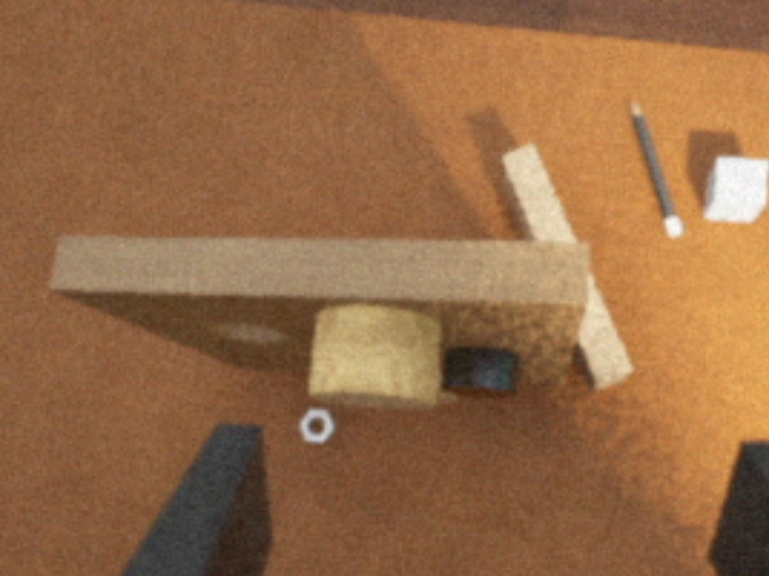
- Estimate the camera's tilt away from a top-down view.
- 21°
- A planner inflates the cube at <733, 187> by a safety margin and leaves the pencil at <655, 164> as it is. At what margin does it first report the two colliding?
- 1.7 centimetres
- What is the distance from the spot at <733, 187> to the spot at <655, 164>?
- 5.2 centimetres
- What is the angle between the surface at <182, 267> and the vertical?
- 90°
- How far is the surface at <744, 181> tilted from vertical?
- 90°
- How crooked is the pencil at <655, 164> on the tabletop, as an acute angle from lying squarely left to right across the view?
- 79°
